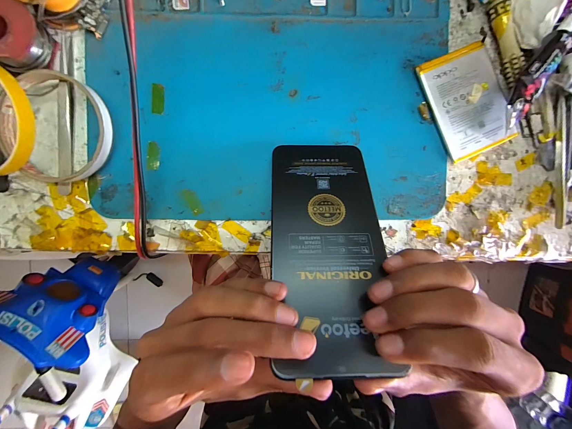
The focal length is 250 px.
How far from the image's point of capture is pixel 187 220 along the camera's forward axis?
21.0cm

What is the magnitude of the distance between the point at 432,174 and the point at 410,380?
160 mm

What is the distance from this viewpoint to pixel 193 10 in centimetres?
20.2

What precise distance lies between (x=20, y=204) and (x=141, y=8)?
0.618 feet

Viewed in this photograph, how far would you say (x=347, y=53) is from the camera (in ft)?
0.671

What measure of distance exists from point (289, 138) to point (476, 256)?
19.3 centimetres

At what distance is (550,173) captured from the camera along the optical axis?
21.8 centimetres

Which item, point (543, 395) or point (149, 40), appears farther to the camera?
point (543, 395)

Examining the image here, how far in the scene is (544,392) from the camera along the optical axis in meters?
1.053

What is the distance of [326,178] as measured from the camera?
18.6cm

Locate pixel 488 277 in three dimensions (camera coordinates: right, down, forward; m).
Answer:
(0.927, 0.288, 1.136)

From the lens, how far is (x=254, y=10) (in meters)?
0.204

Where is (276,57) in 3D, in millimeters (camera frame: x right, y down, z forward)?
(-8, -130, 205)

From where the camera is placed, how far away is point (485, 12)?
8.22 inches

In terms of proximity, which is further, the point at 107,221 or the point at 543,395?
the point at 543,395

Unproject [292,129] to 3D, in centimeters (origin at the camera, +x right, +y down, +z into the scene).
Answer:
(0.5, -7.2, 20.9)

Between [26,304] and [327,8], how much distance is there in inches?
35.83

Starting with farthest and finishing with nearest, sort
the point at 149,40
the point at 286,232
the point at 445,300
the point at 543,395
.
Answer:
the point at 543,395 → the point at 149,40 → the point at 286,232 → the point at 445,300

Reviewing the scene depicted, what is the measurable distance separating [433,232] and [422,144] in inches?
3.02

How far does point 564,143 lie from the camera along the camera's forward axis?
0.208 m

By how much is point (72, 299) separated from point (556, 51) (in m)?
1.017

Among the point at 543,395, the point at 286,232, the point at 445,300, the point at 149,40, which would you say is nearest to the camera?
the point at 445,300

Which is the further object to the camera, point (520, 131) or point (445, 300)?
point (520, 131)
